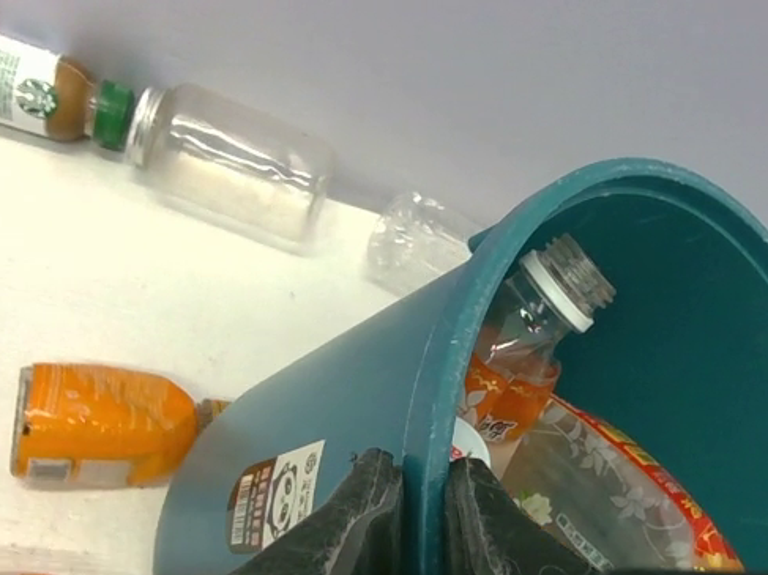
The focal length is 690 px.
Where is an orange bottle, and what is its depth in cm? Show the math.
Position in the image: (108, 426)
Edges: (116, 486), (123, 370)
Span in the image = √((123 - 116)² + (486 - 370)²) = 116 px
Physical span ≈ 6.5 cm
Distance = focal length × physical span / span in the image = 690 × 6.5 / 116 = 38.7 cm
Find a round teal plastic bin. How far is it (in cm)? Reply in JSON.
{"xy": [707, 366], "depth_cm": 26.9}
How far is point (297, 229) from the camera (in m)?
0.502
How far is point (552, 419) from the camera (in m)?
0.217
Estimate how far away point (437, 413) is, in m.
0.129
